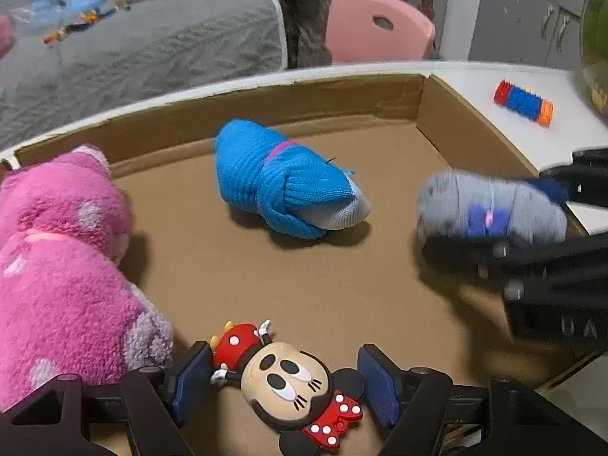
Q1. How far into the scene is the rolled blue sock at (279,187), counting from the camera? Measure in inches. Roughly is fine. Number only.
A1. 7

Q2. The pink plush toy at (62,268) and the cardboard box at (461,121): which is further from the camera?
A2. cardboard box

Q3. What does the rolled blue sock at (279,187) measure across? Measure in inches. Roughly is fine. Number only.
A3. 2

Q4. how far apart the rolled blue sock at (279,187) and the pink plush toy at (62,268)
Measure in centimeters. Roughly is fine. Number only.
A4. 10

